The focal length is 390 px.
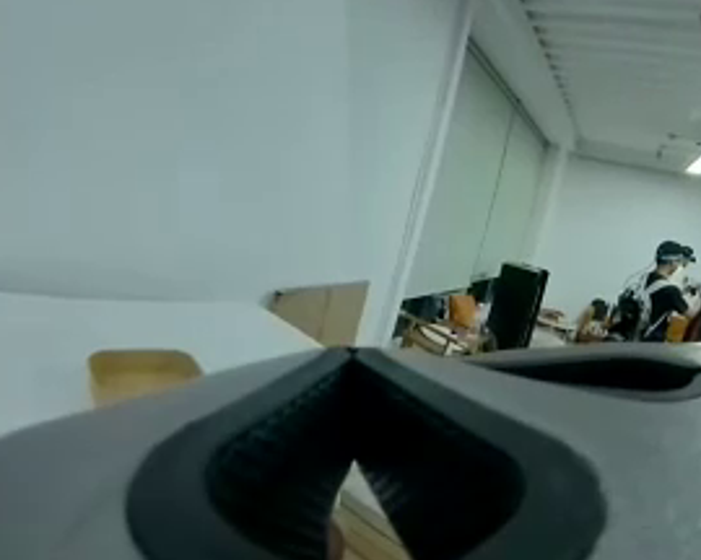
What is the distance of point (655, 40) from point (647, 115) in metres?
1.47

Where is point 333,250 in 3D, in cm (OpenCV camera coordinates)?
(-6.5, -11.3, 152.5)

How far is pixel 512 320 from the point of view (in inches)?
133.07

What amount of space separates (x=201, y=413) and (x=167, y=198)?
970mm

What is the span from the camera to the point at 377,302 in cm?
195.4

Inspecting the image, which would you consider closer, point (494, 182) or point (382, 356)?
point (382, 356)

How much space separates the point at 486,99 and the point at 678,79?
4.914 feet

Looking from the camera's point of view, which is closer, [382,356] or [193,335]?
[382,356]

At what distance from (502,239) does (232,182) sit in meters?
3.30

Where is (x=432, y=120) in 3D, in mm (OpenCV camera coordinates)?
(411, -767, 1781)

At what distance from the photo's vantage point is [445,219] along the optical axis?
2.60 m

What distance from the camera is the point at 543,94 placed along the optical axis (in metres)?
2.87

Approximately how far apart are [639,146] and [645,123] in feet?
2.03

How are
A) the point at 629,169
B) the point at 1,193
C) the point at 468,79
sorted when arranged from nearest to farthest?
the point at 1,193 → the point at 468,79 → the point at 629,169

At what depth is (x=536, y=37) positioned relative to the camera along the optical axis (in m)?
2.23

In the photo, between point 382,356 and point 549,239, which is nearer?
point 382,356

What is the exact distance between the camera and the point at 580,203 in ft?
13.85

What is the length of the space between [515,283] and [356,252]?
2.21 meters

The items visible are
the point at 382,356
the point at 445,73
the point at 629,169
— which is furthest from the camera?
the point at 629,169

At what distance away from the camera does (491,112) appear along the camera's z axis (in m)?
2.68

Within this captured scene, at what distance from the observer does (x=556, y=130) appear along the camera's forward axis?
3.73 meters

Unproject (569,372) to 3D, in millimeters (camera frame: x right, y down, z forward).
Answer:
(75, 35, 132)

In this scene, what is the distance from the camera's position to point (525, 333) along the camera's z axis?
3.35m
